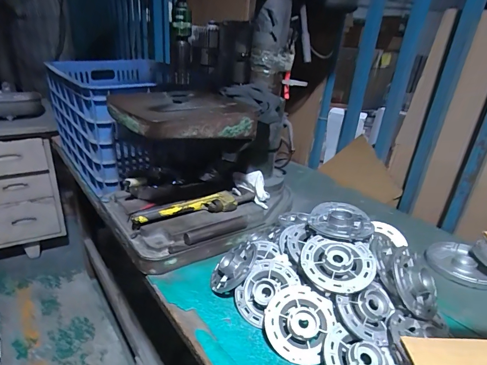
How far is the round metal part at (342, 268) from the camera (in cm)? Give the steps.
Endpoints: (299, 264), (376, 264)
True size: about 12.2 cm
Apparent size = 376 - 299 = 77 px
Focal length: about 330 px
Distance from the camera = focal length * true size / apparent size = 330 * 12.2 / 77 = 52.3 cm
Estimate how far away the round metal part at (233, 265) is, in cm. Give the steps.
Endpoints: (250, 241), (216, 293)
True size: about 11.5 cm
Apparent size = sqrt((250 - 216)^2 + (293 - 241)^2) = 62 px
Distance from the camera = focal length * true size / apparent size = 330 * 11.5 / 62 = 61.2 cm
